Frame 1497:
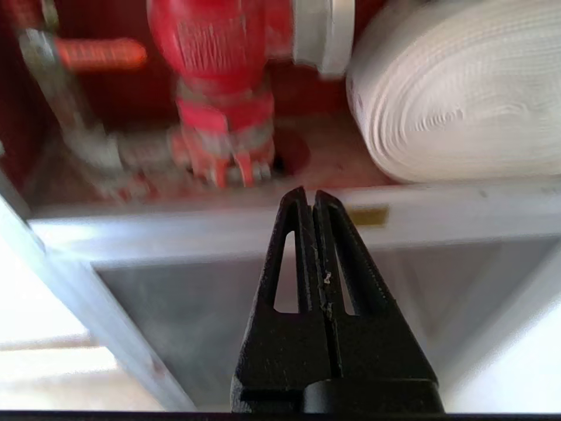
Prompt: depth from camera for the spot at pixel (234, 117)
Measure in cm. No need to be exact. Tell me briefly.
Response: Around 34 cm.

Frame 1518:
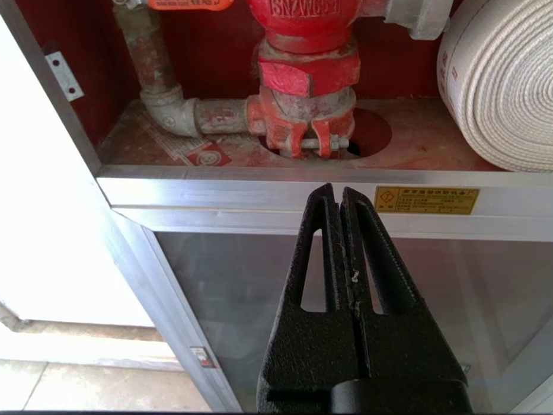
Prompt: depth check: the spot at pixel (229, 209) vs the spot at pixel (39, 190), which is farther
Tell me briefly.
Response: the spot at pixel (39, 190)

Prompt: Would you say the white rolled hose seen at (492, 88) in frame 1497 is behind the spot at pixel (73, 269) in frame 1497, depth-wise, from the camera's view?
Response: no

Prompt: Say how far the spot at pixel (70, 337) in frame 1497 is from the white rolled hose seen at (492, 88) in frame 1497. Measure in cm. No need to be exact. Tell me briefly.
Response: Somewhere around 115 cm.

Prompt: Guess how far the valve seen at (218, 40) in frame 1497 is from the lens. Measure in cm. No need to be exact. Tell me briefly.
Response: Roughly 27 cm.

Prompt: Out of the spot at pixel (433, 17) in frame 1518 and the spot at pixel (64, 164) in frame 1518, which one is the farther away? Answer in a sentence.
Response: It's the spot at pixel (64, 164) in frame 1518.

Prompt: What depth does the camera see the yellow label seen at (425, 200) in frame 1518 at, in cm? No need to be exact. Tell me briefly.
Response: About 33 cm from the camera.

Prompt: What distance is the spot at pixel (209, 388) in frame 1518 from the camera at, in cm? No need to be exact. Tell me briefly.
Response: Roughly 76 cm from the viewpoint.

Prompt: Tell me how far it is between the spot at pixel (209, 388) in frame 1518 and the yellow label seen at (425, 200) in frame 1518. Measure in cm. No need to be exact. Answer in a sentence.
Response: It's about 61 cm.

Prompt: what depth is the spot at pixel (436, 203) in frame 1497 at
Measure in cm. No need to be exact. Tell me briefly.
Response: Maybe 37 cm.

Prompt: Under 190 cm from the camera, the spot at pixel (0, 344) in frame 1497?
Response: yes

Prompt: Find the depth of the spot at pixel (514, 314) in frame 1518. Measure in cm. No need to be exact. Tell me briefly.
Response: Depth: 45 cm.

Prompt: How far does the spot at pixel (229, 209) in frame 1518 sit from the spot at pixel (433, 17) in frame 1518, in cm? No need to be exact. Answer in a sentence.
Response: My estimate is 24 cm.

